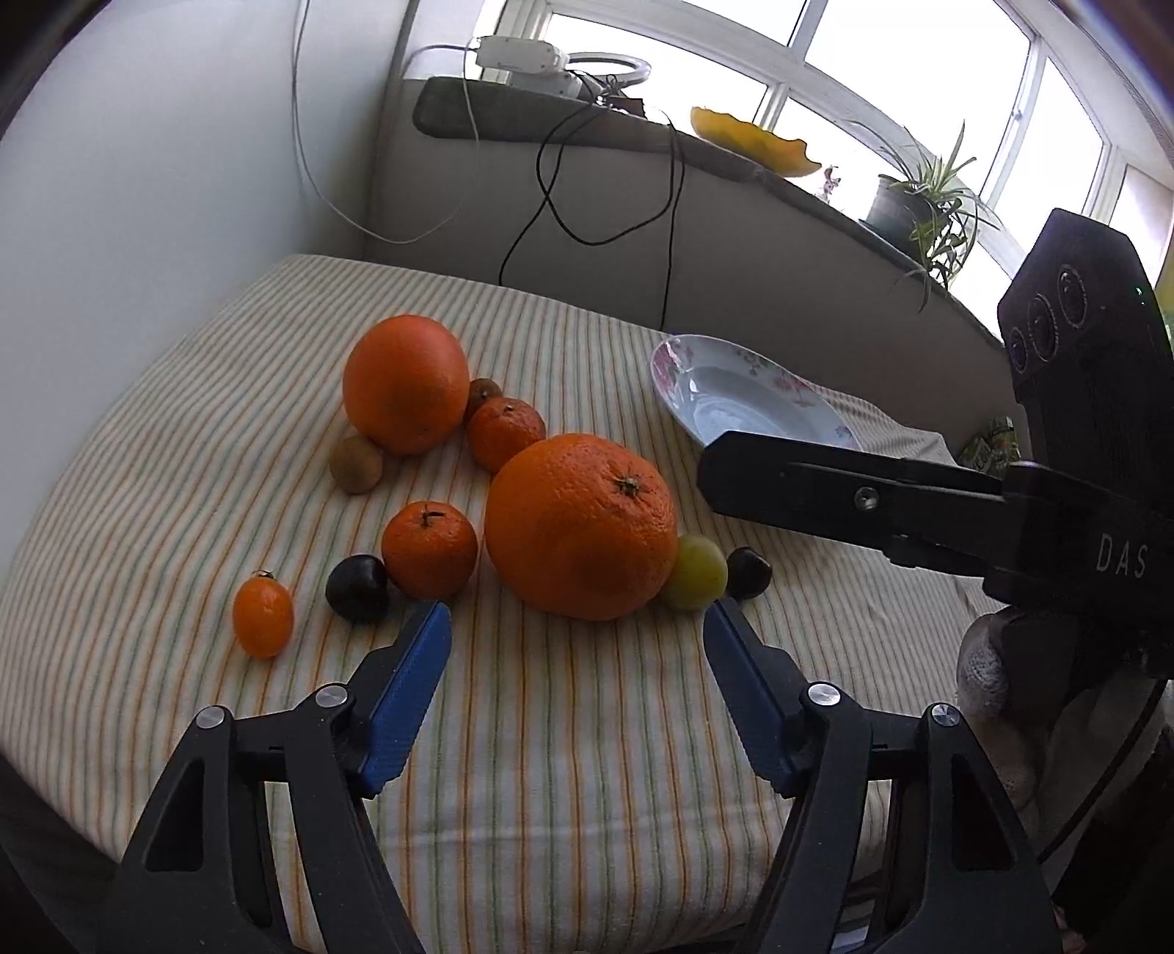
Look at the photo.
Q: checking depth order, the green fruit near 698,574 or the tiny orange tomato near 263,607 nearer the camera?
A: tiny orange tomato
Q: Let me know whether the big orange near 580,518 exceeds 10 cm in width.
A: no
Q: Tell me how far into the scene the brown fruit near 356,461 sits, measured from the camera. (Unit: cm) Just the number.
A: 18.1
